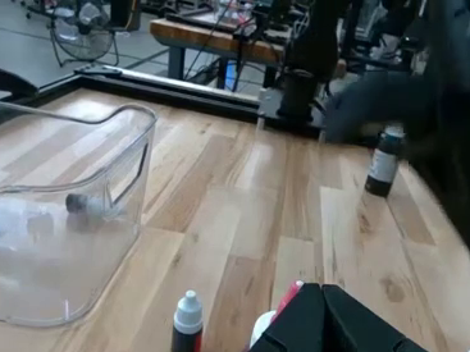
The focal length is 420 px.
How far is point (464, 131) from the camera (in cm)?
21.0
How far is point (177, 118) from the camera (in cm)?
66.6
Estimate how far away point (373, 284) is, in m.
0.38
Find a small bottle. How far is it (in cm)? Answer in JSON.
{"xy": [187, 333], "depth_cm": 25.8}
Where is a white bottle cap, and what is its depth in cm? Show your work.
Position in the image: (190, 307)
Opposite edges: (188, 291), (188, 333)
Size in pixels = 333 − 291 = 42 px
Real size ≈ 2.7 cm
Distance = focal length × real size ÷ size in pixels = 420 × 2.7 ÷ 42 = 27.0 cm
